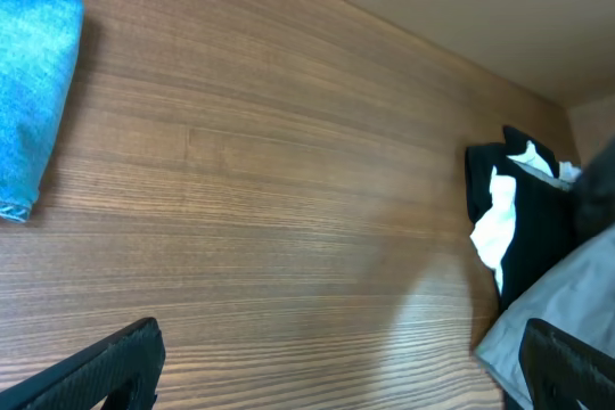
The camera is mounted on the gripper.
(1) up or down, end-effector frame, gripper line to the blue cloth near (29, 27), how far
(Unit: millimetres)
Solution: 71 millimetres up
(2) how far ahead along the gripper direction is the blue cloth near (29, 27)
(Unit: millimetres)
Solution: 262 millimetres
(3) Sideways, where's the blue cloth near (29, 27) compared to the fingertips, in millimetres?
Solution: 259 millimetres to the left
